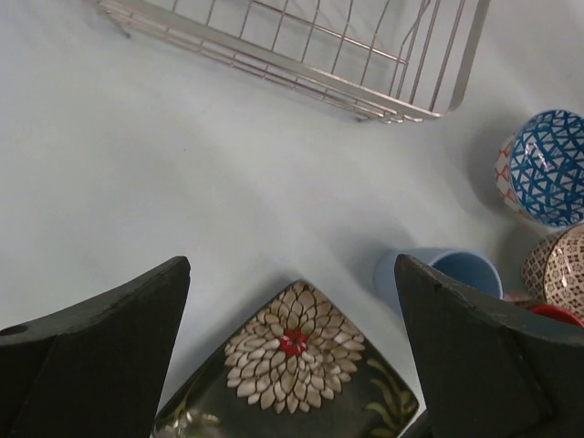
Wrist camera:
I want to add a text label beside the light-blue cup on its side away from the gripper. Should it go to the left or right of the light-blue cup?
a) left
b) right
b
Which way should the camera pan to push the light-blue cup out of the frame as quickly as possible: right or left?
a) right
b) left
b
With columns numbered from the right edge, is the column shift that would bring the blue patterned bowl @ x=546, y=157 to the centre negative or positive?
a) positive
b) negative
a
